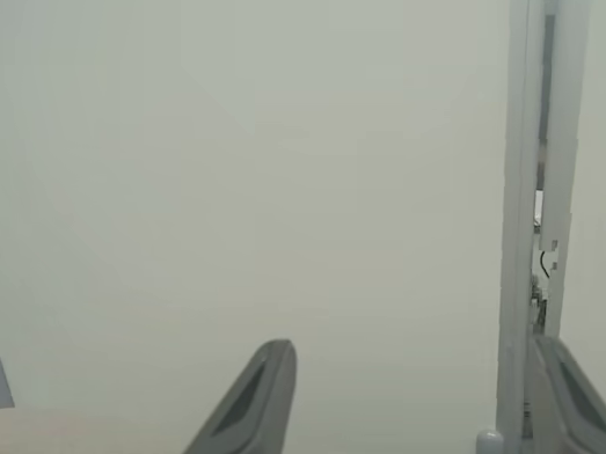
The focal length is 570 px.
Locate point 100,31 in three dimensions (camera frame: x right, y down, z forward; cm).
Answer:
(-25.8, -25.1, 84.7)

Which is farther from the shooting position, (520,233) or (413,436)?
(413,436)

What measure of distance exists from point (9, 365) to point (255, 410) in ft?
3.812

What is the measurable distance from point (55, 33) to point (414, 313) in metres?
0.619

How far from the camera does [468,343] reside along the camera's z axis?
67.1 centimetres

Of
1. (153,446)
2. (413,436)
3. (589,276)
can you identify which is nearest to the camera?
(153,446)

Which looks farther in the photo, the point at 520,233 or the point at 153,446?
the point at 520,233

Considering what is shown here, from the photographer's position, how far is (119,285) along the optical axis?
929 mm

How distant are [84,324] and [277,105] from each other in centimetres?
50.8

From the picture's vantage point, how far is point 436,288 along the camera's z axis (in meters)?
0.680

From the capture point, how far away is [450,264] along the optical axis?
26.23 inches

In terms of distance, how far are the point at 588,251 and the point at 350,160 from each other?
0.296 m

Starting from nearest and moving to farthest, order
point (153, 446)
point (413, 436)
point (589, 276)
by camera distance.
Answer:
point (153, 446) < point (589, 276) < point (413, 436)

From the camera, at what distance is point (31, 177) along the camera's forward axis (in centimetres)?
96.7

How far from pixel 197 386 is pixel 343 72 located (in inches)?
20.27

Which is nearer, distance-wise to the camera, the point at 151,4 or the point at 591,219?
the point at 591,219

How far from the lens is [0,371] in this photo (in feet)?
3.645

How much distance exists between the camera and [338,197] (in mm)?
721

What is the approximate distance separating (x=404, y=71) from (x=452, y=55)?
0.056 metres

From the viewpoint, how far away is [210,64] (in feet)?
2.537

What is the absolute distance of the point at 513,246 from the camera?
62.7 cm

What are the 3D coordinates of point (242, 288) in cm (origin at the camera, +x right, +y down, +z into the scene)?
(-8.0, 8.8, 82.0)

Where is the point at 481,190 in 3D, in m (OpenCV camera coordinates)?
(0.201, -0.042, 0.634)
